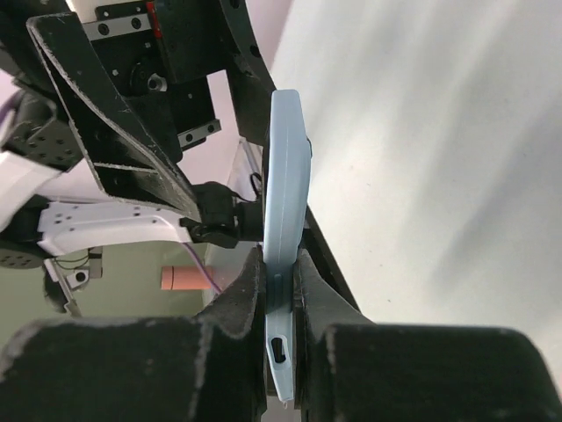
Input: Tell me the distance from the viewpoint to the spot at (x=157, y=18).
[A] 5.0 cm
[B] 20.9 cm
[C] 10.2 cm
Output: [B]
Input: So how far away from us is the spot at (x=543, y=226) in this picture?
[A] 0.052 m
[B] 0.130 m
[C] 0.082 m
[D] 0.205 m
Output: [D]
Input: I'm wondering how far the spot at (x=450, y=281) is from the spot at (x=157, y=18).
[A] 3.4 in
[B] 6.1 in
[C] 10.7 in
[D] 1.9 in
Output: [C]
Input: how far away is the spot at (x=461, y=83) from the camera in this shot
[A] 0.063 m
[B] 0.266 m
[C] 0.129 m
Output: [B]
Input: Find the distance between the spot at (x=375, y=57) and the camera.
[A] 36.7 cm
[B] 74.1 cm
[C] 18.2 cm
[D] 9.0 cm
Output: [A]
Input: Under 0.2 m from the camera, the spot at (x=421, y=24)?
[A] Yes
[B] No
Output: [B]
